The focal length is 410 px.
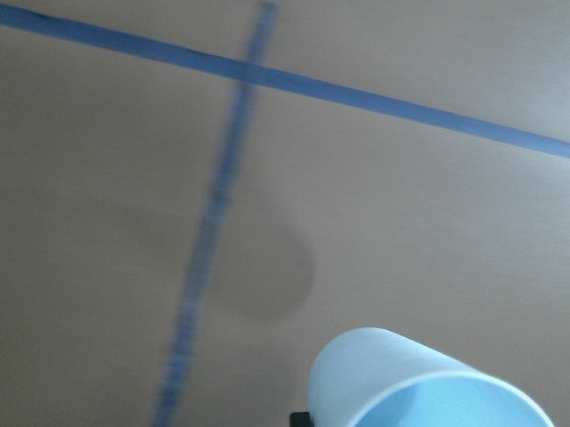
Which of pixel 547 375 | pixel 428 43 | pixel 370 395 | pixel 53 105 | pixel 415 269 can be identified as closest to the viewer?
pixel 370 395

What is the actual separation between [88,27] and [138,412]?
20.1 centimetres

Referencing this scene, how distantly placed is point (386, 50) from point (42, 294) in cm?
22.0

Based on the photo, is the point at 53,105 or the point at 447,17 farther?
the point at 447,17

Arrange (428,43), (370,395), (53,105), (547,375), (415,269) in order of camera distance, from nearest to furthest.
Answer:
(370,395)
(53,105)
(428,43)
(415,269)
(547,375)

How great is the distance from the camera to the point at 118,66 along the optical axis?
203mm

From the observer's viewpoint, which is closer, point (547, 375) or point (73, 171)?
point (73, 171)

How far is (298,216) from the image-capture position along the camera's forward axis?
0.23 metres

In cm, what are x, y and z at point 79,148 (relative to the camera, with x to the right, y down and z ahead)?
(-10.0, -3.3, 20.1)

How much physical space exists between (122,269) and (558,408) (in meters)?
0.32

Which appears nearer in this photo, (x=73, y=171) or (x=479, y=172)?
(x=73, y=171)

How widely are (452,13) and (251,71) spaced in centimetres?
12.0

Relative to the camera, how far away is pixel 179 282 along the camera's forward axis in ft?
0.73

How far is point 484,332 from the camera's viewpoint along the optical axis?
0.893 feet

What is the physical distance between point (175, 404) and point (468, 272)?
7.56 inches

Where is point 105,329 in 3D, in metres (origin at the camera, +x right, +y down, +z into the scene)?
(-0.093, 0.059, 0.214)

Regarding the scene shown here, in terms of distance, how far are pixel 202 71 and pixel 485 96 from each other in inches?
6.64

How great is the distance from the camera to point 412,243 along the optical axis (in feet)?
0.81

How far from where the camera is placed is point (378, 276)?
0.807ft

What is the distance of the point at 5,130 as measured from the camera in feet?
0.63

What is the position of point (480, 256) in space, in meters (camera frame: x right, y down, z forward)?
(0.124, 0.026, 0.263)

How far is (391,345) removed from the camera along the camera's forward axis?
19.4cm

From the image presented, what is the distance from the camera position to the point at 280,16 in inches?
8.46
